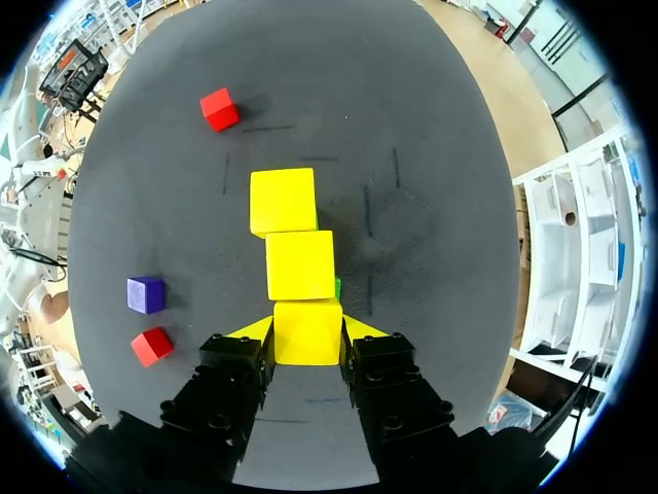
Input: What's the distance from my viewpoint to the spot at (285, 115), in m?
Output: 0.193 metres
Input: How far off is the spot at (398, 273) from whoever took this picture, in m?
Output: 0.177 metres
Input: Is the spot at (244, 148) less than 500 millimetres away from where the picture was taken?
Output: Yes
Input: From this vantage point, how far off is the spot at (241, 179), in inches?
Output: 7.4 inches
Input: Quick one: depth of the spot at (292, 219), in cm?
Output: 9.6 centimetres
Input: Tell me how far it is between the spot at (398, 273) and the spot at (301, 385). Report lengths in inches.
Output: 5.3 inches
